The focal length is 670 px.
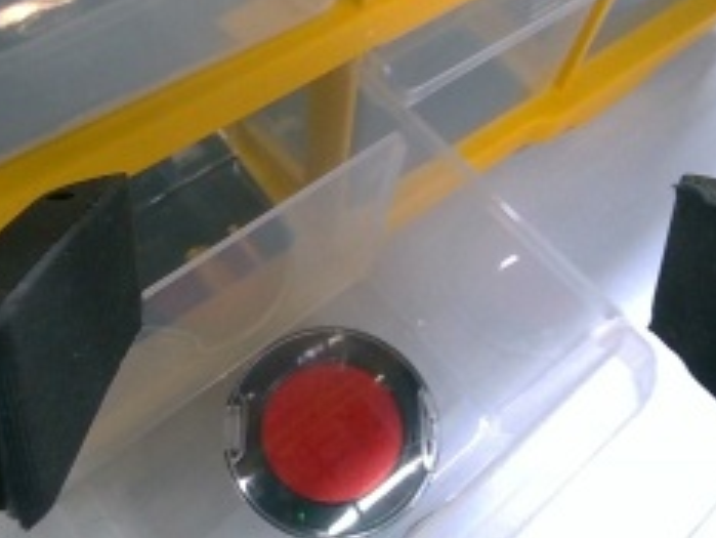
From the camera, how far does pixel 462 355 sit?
243 millimetres

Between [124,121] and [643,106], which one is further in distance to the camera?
[643,106]

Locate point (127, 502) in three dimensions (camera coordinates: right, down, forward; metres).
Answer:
(-0.072, 0.073, 0.206)

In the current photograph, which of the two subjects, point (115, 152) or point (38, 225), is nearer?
point (38, 225)

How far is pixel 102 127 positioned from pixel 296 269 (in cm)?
7.5

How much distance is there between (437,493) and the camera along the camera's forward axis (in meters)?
0.22

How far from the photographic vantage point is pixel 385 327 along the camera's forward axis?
0.24 m

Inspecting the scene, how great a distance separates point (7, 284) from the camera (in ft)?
0.24

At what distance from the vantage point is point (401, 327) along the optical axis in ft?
0.81

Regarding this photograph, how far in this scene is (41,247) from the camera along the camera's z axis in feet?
0.26

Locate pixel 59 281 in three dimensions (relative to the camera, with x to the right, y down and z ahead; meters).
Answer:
(-0.036, 0.001, 0.079)

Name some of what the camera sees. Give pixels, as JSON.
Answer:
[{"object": "chrome ring", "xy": [327, 438]}]

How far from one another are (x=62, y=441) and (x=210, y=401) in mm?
147

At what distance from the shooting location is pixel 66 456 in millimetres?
82

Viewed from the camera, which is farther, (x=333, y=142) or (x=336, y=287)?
(x=336, y=287)

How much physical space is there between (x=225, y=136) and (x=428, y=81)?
0.10 m

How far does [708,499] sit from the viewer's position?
226 mm

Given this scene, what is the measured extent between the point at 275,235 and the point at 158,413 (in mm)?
89
